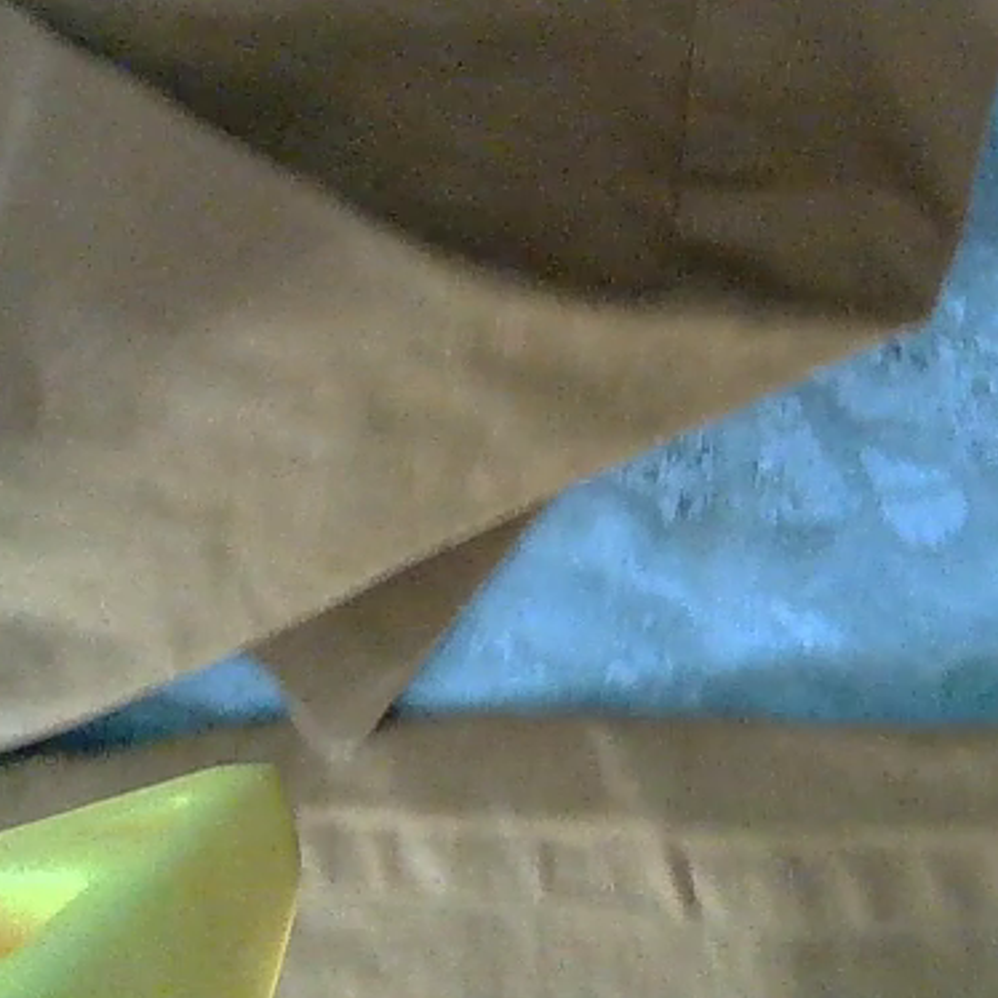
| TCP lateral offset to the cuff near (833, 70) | right: 0.022 meters |
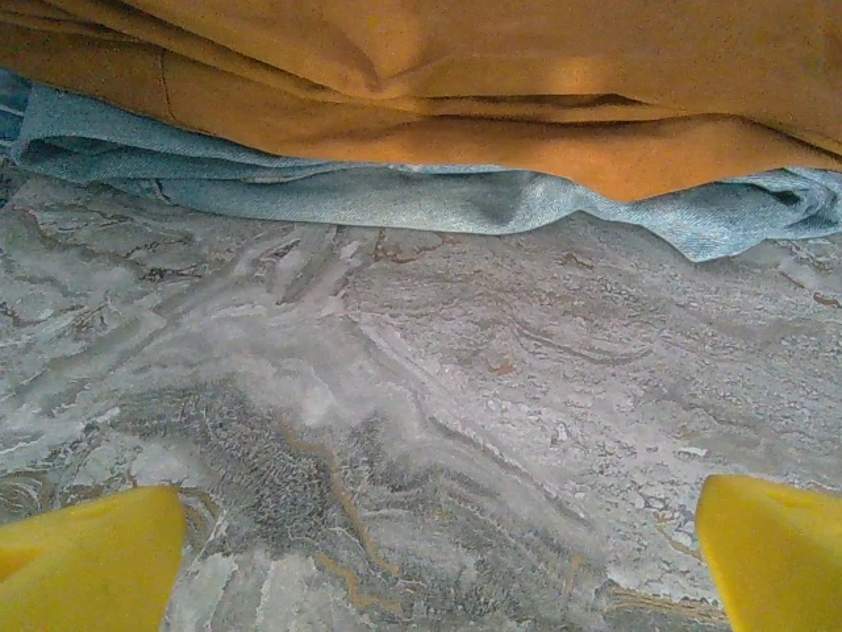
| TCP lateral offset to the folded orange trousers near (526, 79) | right: 0.031 meters |
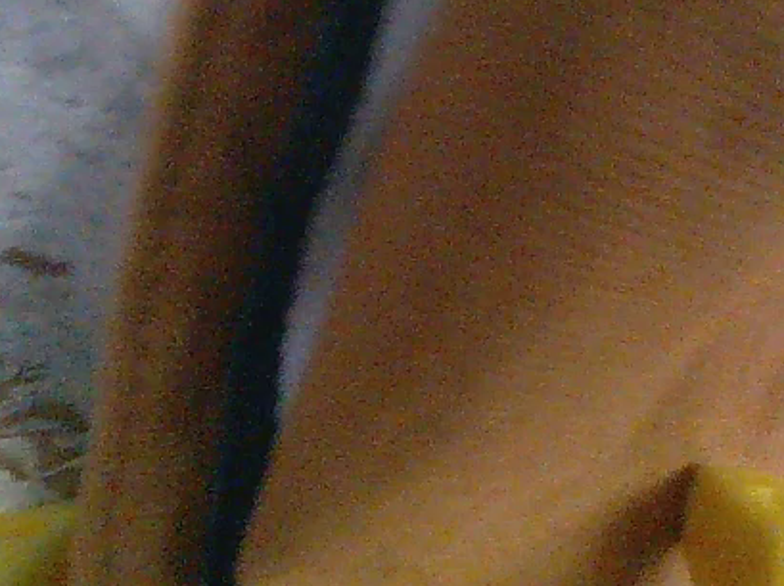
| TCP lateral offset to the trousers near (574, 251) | right: 0.018 meters |
